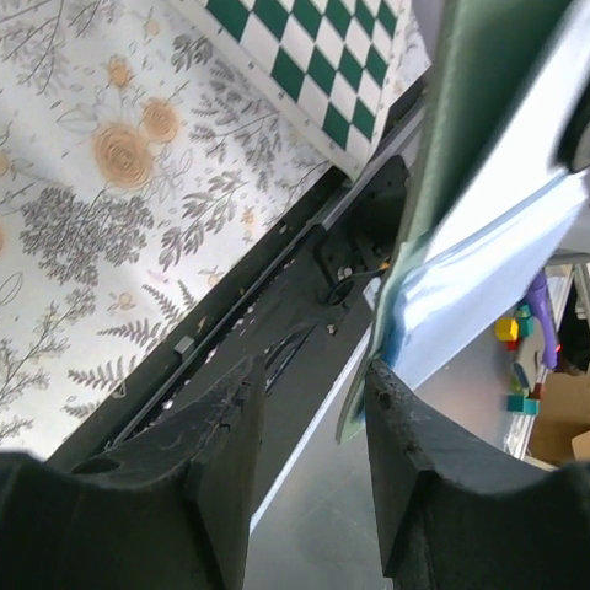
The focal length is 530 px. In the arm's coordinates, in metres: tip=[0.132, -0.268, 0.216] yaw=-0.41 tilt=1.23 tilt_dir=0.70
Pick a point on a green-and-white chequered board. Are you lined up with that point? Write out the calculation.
Green-and-white chequered board: pixel (315, 49)
Where the gripper would land if lowered straight down: (10, 367)
Error right in the picture ~ 0.240 m
Error up in the picture ~ 0.300 m
Picture right, in the arm's axes = (cos(yaw), sin(yaw)) = (cos(-0.41), sin(-0.41)) = (0.917, -0.399)
Picture up, in the arm's axes = (-sin(yaw), cos(yaw)) = (0.399, 0.917)
Move = error right * picture right + error up * picture up = 0.240 * (0.917, -0.399) + 0.300 * (0.399, 0.917) = (0.340, 0.179) m
Target = tip + move = (0.132, -0.268) + (0.340, 0.179) = (0.472, -0.089) m
Distance to move = sqrt(0.340**2 + 0.179**2) = 0.384 m
Lined up (within 0.02 m)? 0.384 >= 0.02, so no
